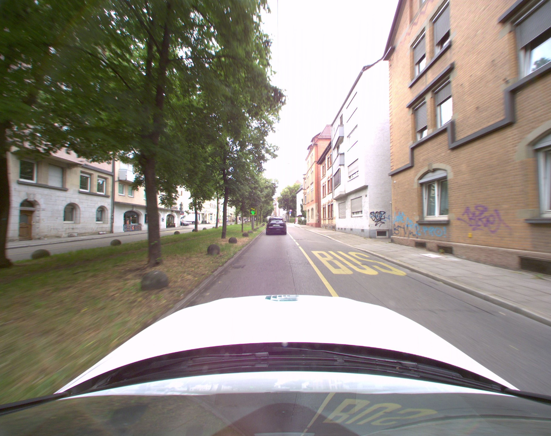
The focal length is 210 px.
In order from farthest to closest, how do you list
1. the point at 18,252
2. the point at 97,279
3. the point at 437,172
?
the point at 18,252 → the point at 437,172 → the point at 97,279

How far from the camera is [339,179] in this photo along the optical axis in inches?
809

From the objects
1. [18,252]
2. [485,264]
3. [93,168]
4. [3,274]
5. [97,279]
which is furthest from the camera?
[93,168]

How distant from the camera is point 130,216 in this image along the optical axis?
26.4 m

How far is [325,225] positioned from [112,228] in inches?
1014

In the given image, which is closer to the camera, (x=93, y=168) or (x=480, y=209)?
(x=480, y=209)

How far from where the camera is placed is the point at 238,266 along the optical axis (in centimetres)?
684

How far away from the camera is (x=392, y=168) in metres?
11.9

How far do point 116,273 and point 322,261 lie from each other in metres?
5.97

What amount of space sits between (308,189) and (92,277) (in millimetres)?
39236

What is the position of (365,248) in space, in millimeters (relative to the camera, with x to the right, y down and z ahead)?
(4199, 1541, 9993)

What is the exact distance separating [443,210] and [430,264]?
3.61 m

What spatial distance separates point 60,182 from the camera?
17.7 m

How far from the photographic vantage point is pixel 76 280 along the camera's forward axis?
14.7 ft

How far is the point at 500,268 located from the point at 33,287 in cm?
1125

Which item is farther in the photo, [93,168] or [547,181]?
[93,168]

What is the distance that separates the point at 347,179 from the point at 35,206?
25.2 meters

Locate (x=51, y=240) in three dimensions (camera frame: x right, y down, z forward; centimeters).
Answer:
(-1714, 177, 1554)

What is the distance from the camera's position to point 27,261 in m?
7.26

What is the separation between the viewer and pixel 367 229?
15271 mm

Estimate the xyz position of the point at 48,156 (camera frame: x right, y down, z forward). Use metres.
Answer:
(-8.17, -2.11, 7.29)

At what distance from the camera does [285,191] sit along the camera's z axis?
79175 millimetres
